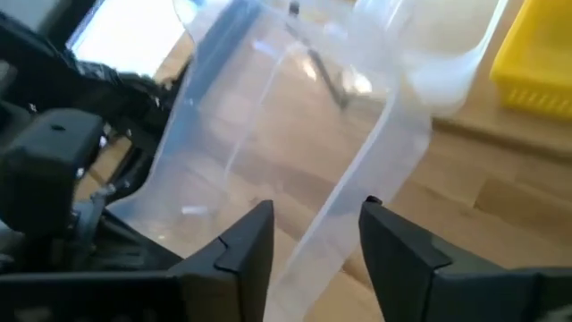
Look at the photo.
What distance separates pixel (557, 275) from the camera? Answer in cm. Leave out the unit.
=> 3.6
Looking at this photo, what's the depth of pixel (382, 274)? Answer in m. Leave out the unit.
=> 0.085
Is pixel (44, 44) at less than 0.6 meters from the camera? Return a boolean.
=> True
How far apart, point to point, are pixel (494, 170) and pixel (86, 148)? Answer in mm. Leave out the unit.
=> 361
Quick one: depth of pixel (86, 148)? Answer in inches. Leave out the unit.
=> 5.6
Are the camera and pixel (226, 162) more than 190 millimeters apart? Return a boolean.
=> True
